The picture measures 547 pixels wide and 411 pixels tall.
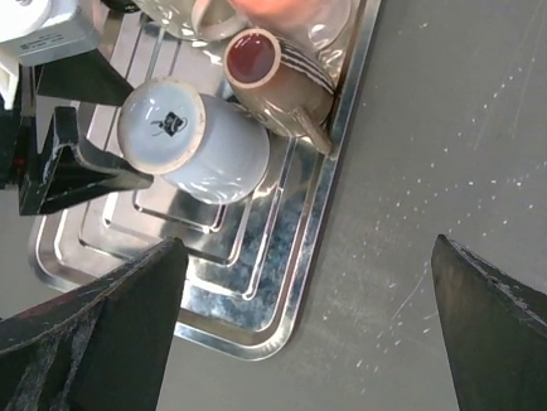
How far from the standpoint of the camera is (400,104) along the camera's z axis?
0.374 m

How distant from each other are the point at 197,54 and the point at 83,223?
0.601ft

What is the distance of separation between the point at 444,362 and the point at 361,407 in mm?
70

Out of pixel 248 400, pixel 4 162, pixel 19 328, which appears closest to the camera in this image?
pixel 19 328

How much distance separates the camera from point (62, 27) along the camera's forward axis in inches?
8.71

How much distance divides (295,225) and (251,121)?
3.46 inches

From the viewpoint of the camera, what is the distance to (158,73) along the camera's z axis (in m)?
0.450

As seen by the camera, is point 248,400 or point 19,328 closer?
point 19,328

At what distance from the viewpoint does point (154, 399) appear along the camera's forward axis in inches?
4.94

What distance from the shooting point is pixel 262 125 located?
39.2 centimetres

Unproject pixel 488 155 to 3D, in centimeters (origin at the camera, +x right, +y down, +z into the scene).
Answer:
(15.8, -3.6, 34.9)

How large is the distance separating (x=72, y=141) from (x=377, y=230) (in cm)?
21.9

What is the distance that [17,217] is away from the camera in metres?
0.490

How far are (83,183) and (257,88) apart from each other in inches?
5.02

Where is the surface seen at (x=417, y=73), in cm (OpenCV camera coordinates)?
(11.2, -10.3, 37.1)

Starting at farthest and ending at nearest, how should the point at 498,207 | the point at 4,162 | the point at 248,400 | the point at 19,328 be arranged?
the point at 248,400, the point at 498,207, the point at 4,162, the point at 19,328

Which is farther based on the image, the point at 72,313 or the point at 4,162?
the point at 4,162

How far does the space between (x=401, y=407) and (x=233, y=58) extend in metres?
0.273

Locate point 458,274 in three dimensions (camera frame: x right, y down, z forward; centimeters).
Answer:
(4.6, 1.7, 12.0)

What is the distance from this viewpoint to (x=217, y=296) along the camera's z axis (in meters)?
0.412

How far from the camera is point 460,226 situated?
0.351 metres

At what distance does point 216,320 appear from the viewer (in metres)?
0.410
